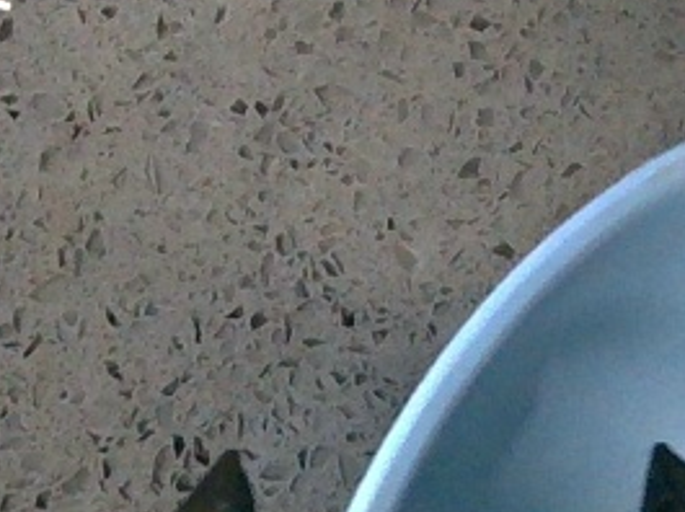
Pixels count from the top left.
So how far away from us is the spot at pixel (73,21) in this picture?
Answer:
~13.5 cm
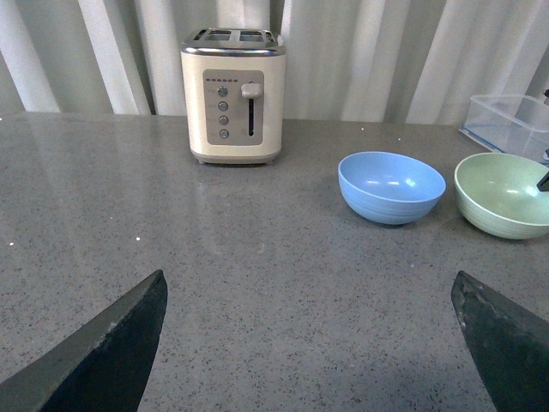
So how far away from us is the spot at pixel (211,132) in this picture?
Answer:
~51.0 cm
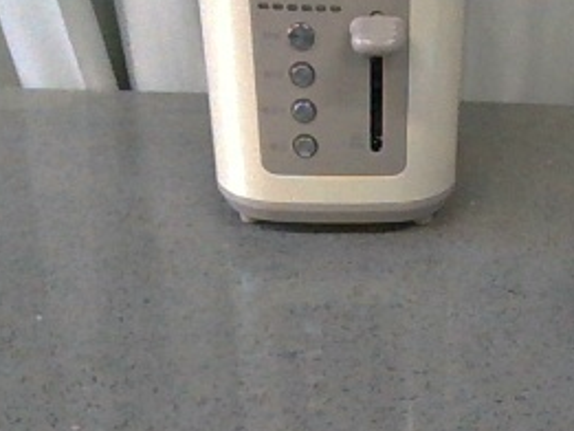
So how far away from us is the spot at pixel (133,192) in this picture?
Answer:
~62.2 cm
